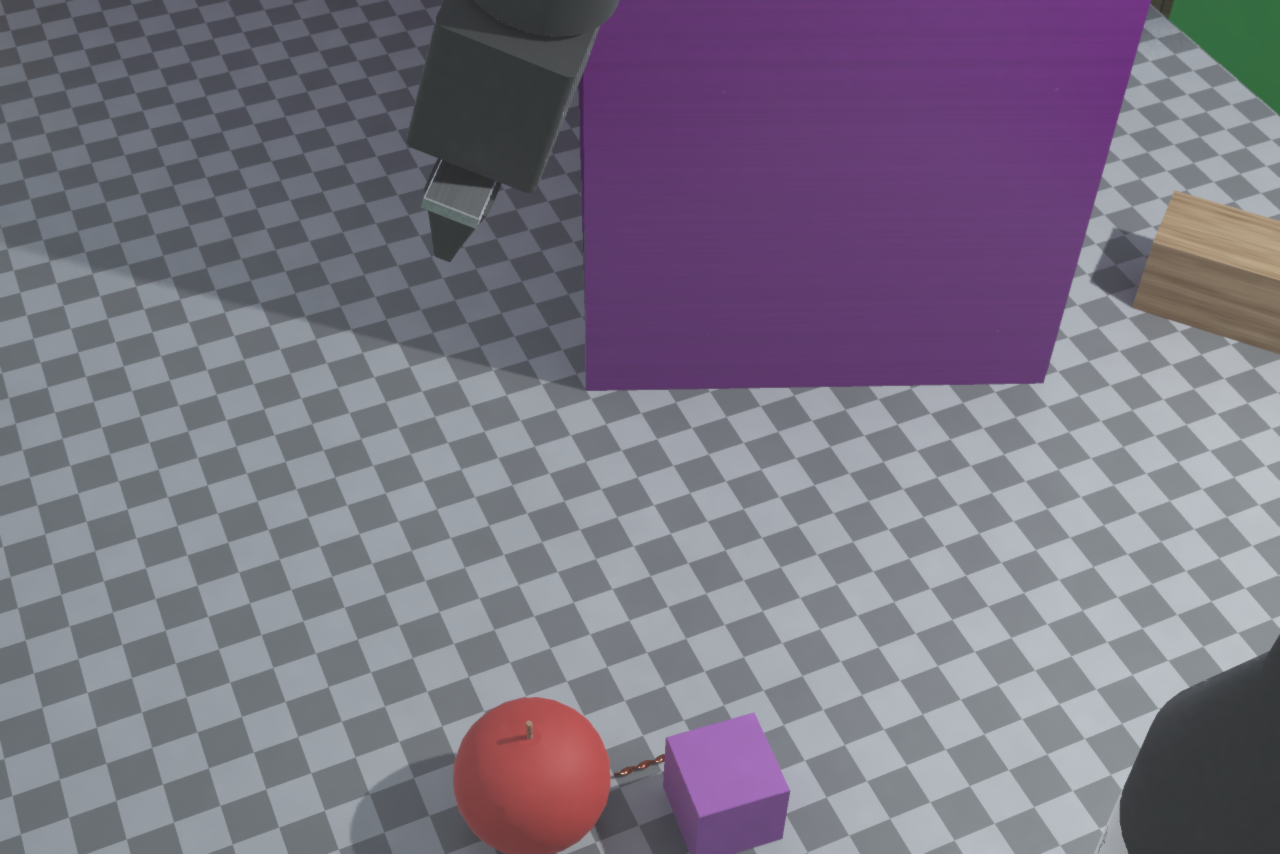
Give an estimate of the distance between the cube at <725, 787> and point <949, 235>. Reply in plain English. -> Best guess: 12.1 inches.
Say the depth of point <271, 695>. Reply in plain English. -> The camera is 30.2 inches from point <271, 695>.
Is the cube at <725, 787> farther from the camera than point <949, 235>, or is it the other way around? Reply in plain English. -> Point <949, 235>.
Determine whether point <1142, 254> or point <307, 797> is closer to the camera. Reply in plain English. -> Pretty sure it's point <307, 797>.
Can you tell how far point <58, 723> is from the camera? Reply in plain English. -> 29.8 inches.
